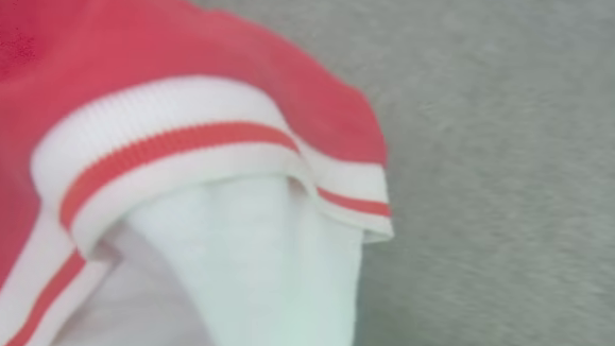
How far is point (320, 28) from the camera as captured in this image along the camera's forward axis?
195 millimetres

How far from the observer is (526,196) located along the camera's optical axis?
17.6cm

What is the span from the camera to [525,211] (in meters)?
0.174

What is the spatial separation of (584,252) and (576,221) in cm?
1.0

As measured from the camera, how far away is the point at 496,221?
0.172 m

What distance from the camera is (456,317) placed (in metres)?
0.160

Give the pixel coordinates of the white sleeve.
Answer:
[239,293]

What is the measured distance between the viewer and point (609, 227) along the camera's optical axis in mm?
174

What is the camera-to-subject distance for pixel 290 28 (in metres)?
0.193

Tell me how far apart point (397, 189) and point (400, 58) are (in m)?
0.050

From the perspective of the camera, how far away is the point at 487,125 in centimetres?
18.5

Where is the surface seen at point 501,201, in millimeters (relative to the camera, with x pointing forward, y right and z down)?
(175, 64, 10)

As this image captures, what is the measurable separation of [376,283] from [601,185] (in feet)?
0.278

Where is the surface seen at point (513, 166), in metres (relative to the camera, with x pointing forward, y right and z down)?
(0.180, 0.069, -0.002)

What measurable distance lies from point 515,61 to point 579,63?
0.024 m
